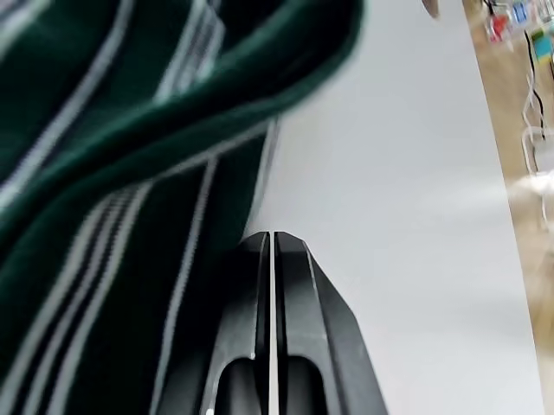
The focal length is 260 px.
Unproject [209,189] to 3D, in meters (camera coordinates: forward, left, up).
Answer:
(0.090, 0.023, 0.011)

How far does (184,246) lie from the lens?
84mm

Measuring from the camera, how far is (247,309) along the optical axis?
61 mm

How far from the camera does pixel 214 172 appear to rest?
0.297ft

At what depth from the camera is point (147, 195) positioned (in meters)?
0.079

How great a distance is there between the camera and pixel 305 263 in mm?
71

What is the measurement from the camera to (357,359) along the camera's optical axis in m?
0.054

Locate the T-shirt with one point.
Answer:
(105, 260)

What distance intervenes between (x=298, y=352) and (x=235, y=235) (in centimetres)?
4.9

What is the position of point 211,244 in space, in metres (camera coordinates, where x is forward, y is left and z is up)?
(0.089, 0.022, -0.007)

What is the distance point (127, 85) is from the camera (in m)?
0.082

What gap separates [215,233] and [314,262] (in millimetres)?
37

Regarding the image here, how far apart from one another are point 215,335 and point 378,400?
1.35 inches

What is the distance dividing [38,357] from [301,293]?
0.262 ft

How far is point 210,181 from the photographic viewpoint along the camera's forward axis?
0.090 meters
